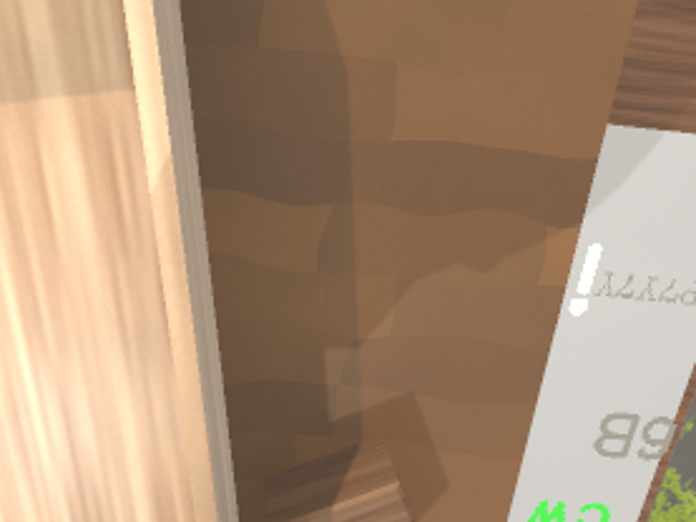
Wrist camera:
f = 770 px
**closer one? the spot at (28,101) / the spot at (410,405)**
the spot at (28,101)

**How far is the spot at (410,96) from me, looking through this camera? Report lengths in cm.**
17 centimeters

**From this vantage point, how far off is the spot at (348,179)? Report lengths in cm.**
18 centimeters

